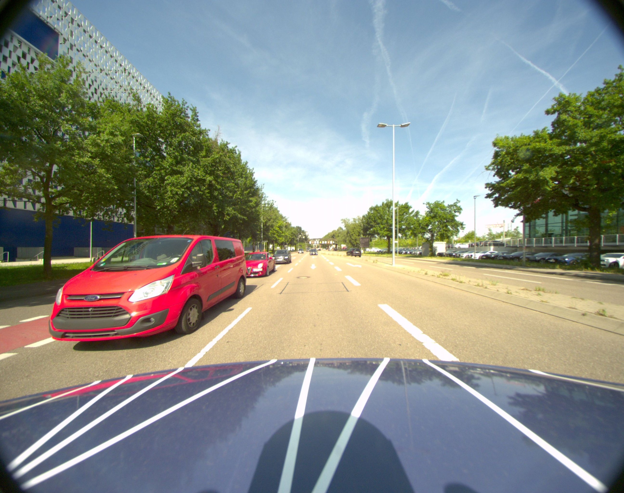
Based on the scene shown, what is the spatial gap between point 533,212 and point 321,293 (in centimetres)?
1976

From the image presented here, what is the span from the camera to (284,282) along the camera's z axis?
10.9 meters

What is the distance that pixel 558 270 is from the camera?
51.5ft

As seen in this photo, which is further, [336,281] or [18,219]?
[18,219]

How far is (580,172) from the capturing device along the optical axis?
40.8ft

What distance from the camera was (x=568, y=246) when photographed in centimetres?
3237

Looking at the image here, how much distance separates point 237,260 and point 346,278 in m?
6.62

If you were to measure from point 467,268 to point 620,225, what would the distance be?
862cm

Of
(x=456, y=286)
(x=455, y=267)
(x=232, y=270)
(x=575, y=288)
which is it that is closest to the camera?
(x=232, y=270)

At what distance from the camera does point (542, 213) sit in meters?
17.3

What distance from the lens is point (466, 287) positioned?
7577 millimetres

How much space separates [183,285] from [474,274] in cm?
1547

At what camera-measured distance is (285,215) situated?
256ft

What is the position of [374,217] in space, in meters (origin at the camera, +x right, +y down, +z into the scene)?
(14.60, -7.35, 51.87)

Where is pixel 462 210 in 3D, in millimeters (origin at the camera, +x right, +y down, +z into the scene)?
(21668, -5531, 31754)

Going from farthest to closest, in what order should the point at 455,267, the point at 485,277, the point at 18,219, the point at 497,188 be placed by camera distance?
the point at 18,219, the point at 455,267, the point at 497,188, the point at 485,277

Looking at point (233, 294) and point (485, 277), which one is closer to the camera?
point (233, 294)

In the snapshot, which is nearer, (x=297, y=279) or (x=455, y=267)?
(x=297, y=279)

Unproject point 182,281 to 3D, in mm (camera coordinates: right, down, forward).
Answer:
(-2342, 586, 3913)

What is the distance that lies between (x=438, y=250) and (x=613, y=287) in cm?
3094

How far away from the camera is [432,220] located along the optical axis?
32.1 metres

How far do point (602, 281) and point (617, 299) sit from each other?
23.2 feet

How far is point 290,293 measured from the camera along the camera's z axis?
27.0ft
